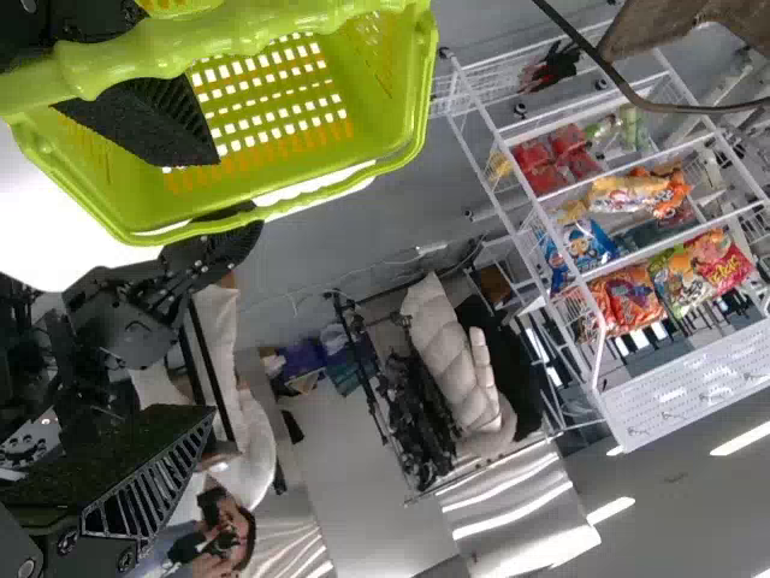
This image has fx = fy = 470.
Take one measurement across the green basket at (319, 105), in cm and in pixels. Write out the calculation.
Real size ≈ 25.3 cm
Edges: (33, 160), (433, 67)
Size in pixels = sqrt((433 - 33)^2 + (160 - 67)^2) = 411 px
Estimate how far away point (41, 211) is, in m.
0.620
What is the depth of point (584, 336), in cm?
154.9
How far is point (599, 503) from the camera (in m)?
5.386
